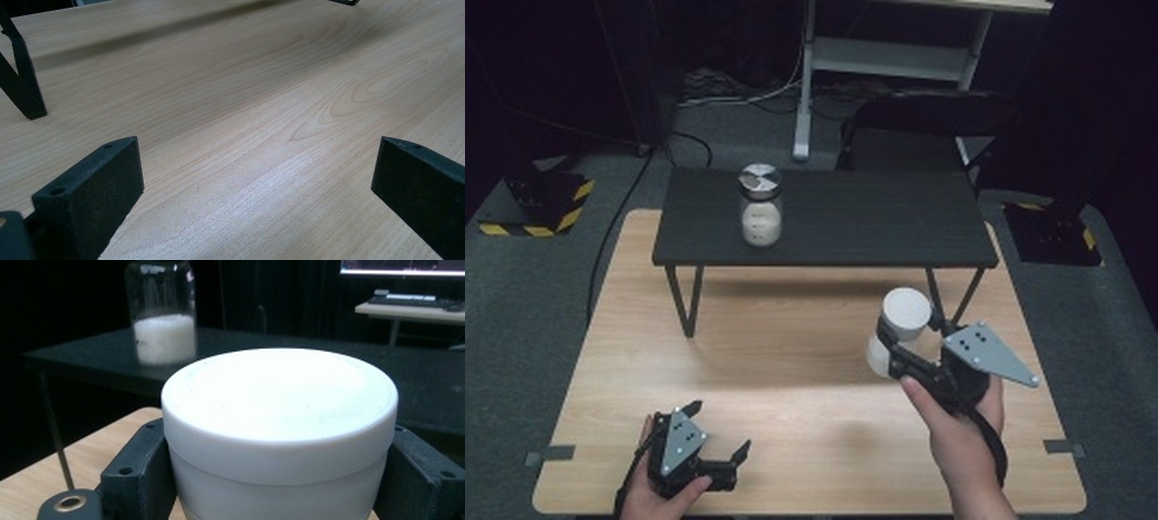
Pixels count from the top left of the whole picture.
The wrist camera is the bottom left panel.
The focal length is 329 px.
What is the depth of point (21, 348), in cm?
108.1
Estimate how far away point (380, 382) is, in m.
0.082
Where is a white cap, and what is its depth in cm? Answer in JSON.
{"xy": [277, 431], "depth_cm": 6.4}
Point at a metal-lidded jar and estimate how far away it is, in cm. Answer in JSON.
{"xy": [161, 304], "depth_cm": 26.0}
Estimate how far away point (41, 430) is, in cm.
118.8
